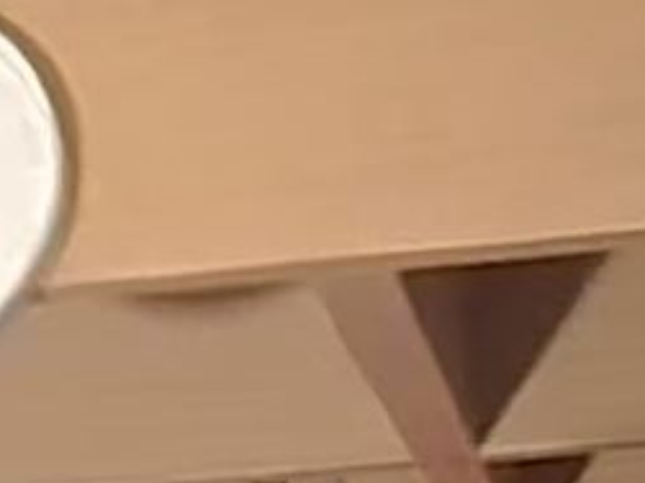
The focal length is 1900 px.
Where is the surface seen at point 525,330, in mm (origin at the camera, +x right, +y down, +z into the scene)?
(118, 51, 1100)

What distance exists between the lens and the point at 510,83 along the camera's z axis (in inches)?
54.82

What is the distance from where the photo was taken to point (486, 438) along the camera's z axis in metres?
1.10

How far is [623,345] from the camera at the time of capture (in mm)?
1093

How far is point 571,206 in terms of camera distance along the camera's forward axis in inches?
57.56

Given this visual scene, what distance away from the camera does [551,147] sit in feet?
4.67

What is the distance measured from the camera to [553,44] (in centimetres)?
137.4

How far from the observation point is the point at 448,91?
4.554 feet

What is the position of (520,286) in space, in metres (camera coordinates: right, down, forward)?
(0.115, 0.026, 1.096)

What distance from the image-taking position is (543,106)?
1.40m

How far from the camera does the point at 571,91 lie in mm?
1380

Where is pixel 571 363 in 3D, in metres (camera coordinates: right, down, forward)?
(0.145, 0.071, 1.096)
